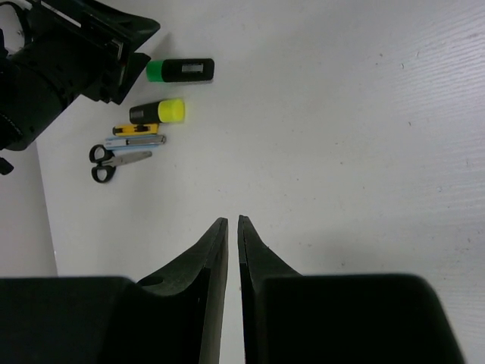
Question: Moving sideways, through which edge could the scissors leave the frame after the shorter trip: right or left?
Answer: left

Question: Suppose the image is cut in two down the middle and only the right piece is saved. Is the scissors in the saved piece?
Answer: no

